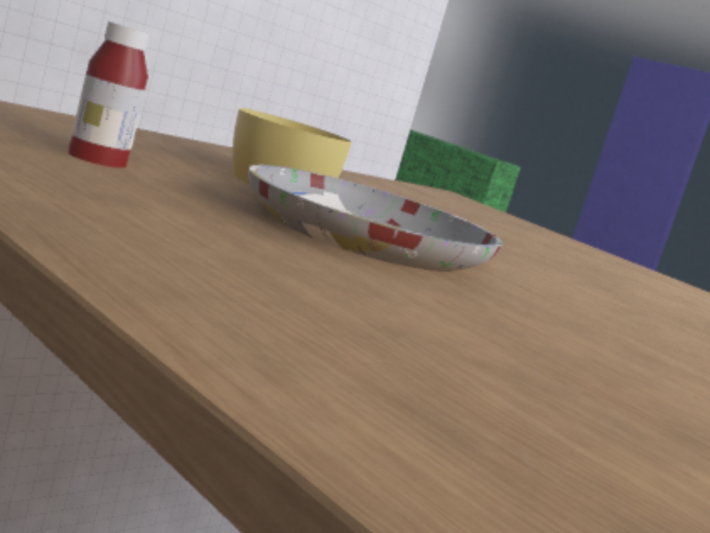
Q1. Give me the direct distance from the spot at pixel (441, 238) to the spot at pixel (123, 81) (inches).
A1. ~10.4 in

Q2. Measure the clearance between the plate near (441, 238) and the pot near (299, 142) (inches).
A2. ~0.6 in

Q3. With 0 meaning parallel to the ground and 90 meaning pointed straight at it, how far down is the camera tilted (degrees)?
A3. ~12 deg

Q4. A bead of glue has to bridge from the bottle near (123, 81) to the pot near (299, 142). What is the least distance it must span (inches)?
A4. ~4.5 in

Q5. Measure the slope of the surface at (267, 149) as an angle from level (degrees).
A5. ~83 deg

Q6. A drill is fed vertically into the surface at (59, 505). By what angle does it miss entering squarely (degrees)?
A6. ~90 deg

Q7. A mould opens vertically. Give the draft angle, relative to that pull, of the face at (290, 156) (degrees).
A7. ~7 deg

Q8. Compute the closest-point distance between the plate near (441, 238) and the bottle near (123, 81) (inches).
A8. ~3.6 in

